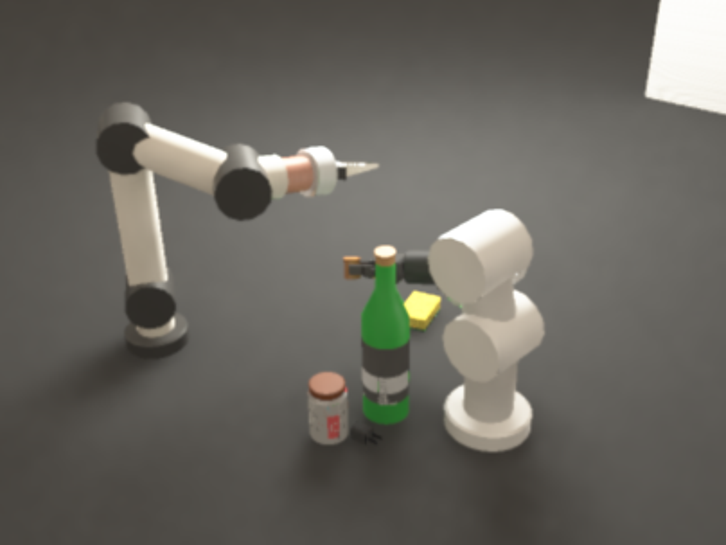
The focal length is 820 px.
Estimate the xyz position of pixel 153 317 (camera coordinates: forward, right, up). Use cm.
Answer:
(146.0, -38.1, -8.2)

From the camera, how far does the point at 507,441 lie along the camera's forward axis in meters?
1.272

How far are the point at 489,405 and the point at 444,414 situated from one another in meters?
0.091

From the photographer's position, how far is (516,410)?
1.311 metres

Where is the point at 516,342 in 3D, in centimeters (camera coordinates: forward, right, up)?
(120.5, 22.1, -10.2)

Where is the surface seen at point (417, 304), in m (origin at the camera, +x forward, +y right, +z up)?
(1.589, 0.105, -0.062)

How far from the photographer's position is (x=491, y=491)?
121.0 centimetres

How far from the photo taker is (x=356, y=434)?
1.291 m

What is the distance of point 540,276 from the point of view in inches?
68.19

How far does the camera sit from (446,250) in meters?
1.170

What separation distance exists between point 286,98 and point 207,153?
5.058 feet

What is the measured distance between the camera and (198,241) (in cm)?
189.2

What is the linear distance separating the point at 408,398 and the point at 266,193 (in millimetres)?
408

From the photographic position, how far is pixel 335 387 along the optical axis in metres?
1.254

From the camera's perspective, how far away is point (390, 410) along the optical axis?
4.346ft

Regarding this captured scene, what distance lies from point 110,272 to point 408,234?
2.241 feet
